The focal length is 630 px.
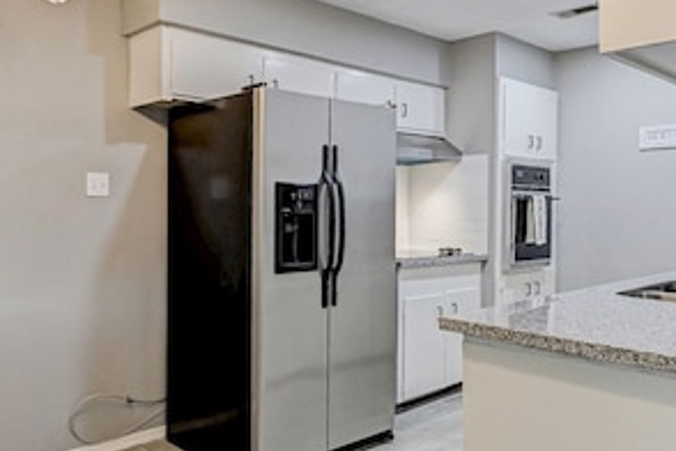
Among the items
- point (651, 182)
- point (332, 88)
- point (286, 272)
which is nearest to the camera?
point (286, 272)

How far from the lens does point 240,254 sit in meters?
2.89

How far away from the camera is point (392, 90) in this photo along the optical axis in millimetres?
4194

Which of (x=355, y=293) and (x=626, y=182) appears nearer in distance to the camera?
(x=355, y=293)

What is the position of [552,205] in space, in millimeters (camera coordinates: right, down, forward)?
(1582, -154, 4945)

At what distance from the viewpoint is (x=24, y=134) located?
2788mm

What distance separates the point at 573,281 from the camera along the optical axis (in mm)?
5042

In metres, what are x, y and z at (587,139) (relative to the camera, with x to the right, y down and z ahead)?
(1.82, -0.65, 4.92)

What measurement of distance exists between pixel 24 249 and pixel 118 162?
0.64 metres

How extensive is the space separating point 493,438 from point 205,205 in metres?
1.87

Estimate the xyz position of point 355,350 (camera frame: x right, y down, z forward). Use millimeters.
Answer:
(69, 632, 3243)

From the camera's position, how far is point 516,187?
4571 millimetres

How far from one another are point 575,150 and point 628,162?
375 millimetres

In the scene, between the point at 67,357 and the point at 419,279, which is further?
the point at 419,279

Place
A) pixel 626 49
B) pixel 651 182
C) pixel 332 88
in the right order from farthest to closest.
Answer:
pixel 651 182, pixel 332 88, pixel 626 49

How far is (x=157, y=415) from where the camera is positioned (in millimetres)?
3334

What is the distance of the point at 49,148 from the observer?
9.43 ft

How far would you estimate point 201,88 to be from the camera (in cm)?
310

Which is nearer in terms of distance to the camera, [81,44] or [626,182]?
[81,44]

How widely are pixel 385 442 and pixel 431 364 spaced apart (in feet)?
2.54

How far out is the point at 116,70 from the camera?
3110 millimetres

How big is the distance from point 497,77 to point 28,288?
3.28 metres

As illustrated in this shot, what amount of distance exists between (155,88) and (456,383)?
2717 mm
